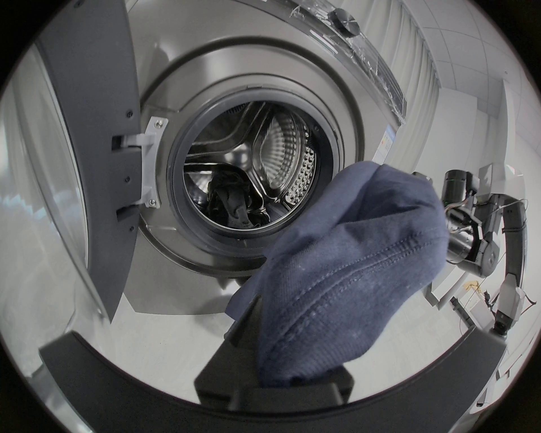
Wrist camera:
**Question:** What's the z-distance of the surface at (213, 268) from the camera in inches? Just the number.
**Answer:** 12.3

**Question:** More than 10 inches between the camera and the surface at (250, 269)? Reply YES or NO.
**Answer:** YES.

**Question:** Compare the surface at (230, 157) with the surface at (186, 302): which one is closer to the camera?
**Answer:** surface at (186, 302)

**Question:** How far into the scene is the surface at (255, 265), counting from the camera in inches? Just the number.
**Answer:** 14.2

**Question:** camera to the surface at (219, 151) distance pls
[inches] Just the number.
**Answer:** 17.0

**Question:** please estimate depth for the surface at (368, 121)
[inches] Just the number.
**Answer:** 9.3

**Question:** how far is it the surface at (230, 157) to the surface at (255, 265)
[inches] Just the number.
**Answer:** 13.6

